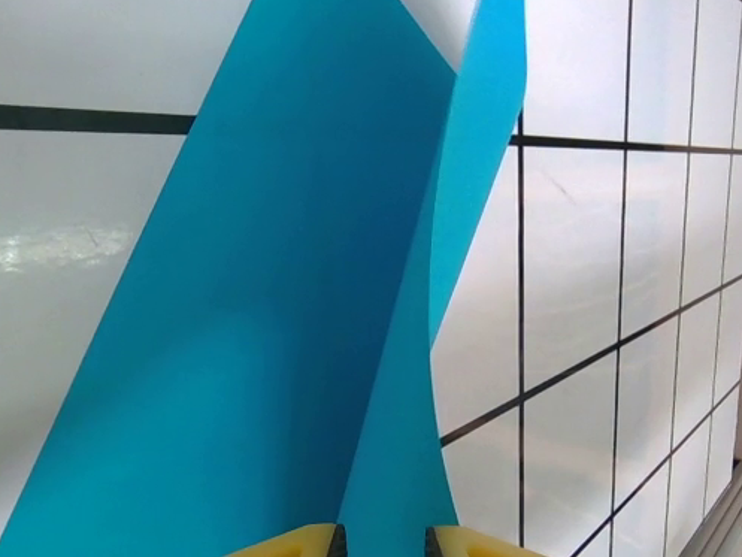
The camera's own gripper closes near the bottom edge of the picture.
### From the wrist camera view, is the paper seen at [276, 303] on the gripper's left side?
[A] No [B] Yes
B

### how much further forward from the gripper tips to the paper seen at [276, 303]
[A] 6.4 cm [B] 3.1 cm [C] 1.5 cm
A

